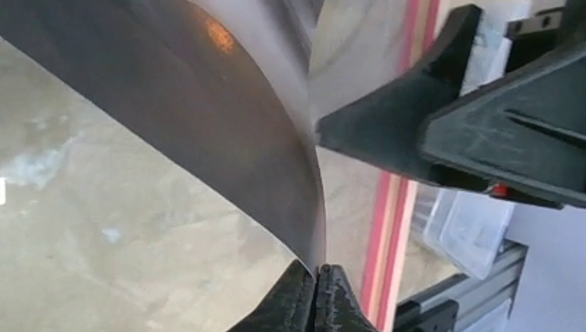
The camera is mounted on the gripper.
Distance from camera: which is greater, the surface at column 368, row 243 or the surface at column 526, row 134? Return JSON.
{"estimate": "surface at column 368, row 243"}
What depth does the camera see the surface at column 490, row 166 at, in m? Return JSON.
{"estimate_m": 0.216}
Which one is deeper in the image, the surface at column 214, row 246 or the surface at column 547, row 305? Return JSON.
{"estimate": "surface at column 547, row 305"}
Judging by depth only, is the surface at column 348, row 86 nearer to the viewer than the surface at column 407, row 115? Return JSON.
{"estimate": false}
Checking: how far is the surface at column 547, row 305 from the surface at column 490, row 166, in m? Return JSON.
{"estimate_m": 0.604}
